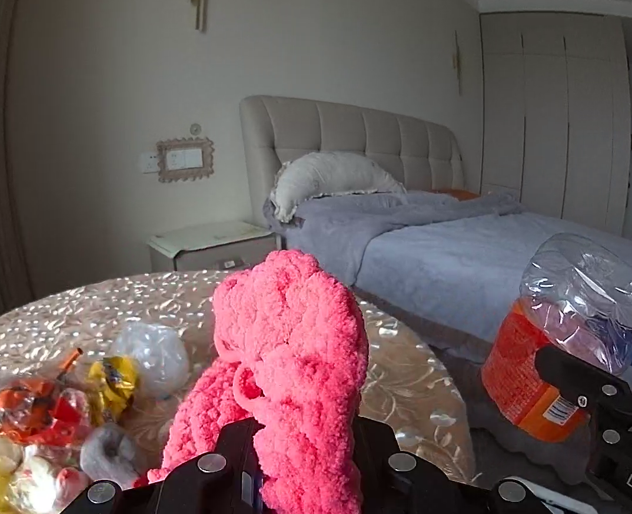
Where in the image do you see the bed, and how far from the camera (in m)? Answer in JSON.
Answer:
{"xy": [507, 257], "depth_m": 1.057}

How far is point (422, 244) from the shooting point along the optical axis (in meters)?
1.16

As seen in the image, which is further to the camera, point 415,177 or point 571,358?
point 415,177

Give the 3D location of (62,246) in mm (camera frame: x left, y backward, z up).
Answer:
(1071, -1272, 82)

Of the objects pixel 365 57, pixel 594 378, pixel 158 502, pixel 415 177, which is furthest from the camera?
pixel 415 177

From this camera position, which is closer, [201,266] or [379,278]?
[379,278]

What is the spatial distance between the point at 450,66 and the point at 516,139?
0.96m

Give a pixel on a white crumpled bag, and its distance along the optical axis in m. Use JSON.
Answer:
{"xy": [151, 357], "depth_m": 0.336}

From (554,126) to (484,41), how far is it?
1.16 metres

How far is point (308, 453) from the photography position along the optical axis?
0.07m

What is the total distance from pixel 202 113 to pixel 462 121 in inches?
93.66

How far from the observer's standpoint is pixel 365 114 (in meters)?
2.11

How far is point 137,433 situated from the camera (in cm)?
27.8

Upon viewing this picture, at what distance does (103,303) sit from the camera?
1.869 feet

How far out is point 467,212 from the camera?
1.73 meters

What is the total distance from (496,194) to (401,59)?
1207mm

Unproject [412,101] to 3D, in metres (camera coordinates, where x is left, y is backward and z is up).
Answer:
(-0.704, -2.448, 1.163)

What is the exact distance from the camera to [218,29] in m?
1.49

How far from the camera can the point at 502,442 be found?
868 mm

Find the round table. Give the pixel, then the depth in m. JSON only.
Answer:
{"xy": [425, 386], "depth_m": 0.359}
